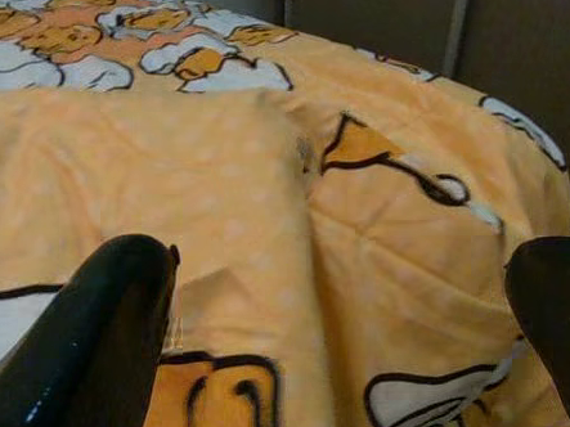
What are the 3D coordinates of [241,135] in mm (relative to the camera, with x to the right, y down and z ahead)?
(-28, -51, 346)

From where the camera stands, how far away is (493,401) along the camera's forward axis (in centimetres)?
53.5

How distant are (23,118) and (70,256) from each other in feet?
0.422

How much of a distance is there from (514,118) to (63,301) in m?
0.575

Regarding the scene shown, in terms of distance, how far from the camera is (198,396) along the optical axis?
274 mm

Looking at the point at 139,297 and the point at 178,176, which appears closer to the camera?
the point at 139,297

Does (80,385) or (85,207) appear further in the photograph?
(85,207)

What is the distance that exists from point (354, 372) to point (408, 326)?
4.8 cm

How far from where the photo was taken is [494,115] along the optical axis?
1.815 feet

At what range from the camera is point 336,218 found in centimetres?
35.2

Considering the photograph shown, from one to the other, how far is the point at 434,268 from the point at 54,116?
0.290m

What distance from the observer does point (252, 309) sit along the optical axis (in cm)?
27.3

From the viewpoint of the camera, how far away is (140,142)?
1.158 feet

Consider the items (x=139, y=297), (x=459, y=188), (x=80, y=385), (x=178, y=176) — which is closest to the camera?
(x=80, y=385)

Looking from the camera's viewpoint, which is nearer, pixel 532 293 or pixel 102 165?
pixel 532 293

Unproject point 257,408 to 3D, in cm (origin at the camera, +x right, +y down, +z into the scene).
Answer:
(-1.3, 9.3, 25.0)

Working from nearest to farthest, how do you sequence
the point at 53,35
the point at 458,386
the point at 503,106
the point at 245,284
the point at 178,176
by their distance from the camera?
1. the point at 245,284
2. the point at 178,176
3. the point at 458,386
4. the point at 503,106
5. the point at 53,35

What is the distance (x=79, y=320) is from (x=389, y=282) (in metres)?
0.294

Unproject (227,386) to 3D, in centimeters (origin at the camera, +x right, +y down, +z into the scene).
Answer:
(-2.8, 8.5, 25.9)

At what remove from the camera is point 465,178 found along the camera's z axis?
0.464m

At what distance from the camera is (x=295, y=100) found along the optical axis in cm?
38.5

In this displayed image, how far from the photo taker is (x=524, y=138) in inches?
20.83

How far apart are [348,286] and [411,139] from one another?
21.1 centimetres
